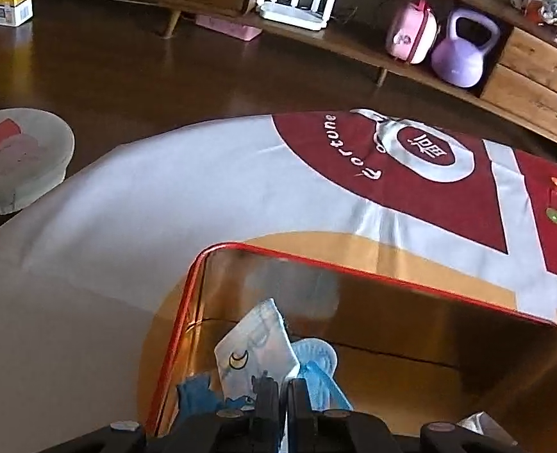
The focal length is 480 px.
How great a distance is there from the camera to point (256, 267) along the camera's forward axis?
200mm

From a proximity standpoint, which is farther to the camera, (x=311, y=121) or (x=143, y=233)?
(x=311, y=121)

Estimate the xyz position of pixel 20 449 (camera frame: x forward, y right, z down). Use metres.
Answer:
(0.166, -0.110, 0.091)

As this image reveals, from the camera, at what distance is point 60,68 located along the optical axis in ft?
4.510

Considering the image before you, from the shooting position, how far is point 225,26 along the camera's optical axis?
1701mm

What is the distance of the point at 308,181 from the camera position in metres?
0.343

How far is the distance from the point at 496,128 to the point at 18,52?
1.722 m

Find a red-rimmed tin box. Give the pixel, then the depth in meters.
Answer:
(413,292), 0.202 meters

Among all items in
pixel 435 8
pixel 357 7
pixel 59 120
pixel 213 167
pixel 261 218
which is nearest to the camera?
pixel 261 218

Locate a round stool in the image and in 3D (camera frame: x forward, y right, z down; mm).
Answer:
(4, 162), at (733, -472, -121)

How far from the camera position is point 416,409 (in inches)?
8.64

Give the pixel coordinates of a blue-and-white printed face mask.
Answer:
(257, 348)

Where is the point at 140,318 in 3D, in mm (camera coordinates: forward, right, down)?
(230, -69, 45)

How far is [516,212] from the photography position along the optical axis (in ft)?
1.277

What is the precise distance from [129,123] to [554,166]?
1052 millimetres

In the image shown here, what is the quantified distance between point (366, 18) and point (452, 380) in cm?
174.5

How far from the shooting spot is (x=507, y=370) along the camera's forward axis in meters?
0.227

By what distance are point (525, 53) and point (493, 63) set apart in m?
0.117

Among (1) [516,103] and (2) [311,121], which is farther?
(1) [516,103]

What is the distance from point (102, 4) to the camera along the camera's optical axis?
1.758m
